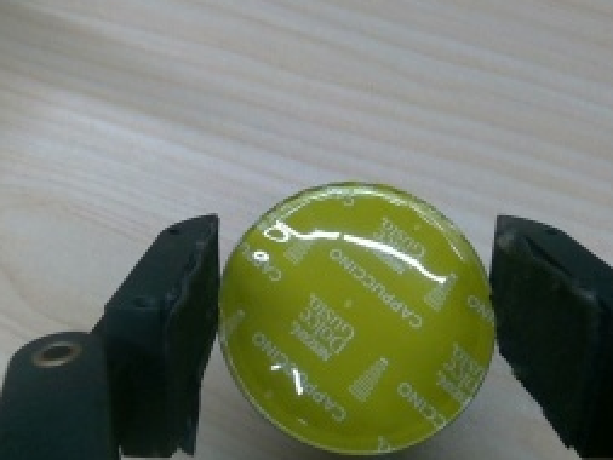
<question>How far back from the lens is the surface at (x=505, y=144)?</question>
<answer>roughly 0.169 m</answer>
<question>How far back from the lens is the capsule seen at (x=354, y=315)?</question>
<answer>roughly 0.086 m</answer>
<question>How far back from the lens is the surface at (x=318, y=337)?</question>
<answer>roughly 0.085 m</answer>
